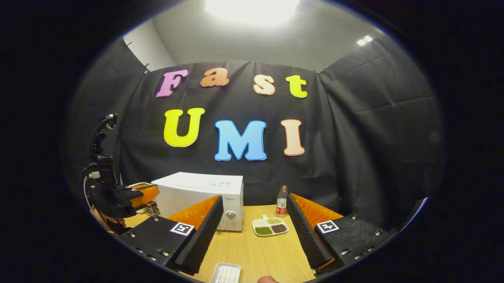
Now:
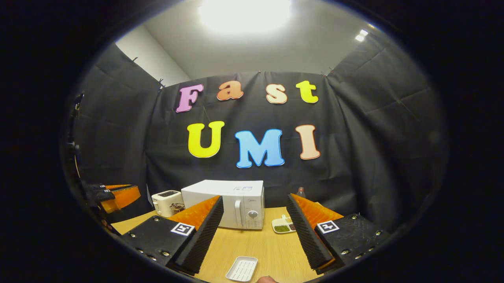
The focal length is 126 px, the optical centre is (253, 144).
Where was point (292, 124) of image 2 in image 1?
[277, 117]
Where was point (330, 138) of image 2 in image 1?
[317, 135]
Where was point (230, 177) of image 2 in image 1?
[206, 171]
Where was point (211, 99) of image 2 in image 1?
[194, 85]
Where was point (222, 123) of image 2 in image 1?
[202, 110]
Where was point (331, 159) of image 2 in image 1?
[316, 157]
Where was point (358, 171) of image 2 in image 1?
[343, 172]
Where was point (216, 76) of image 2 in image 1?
[203, 63]
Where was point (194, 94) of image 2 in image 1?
[177, 79]
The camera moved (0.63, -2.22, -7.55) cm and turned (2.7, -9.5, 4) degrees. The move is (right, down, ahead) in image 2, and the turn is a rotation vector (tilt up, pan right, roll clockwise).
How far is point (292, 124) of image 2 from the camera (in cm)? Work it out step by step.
In image 1: (277, 117)
Lens distortion: small
Corrected for the turn = (277, 117) rotated by (-2.7, 9.5, -4) degrees = (297, 120)
Shift in x = 297 − 292 = 5 px, too small to triangulate
Estimated depth ≈ 90.6 cm
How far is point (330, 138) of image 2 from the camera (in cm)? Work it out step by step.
In image 1: (317, 135)
Lens distortion: too large to triangulate
Estimated depth ≈ 85.1 cm
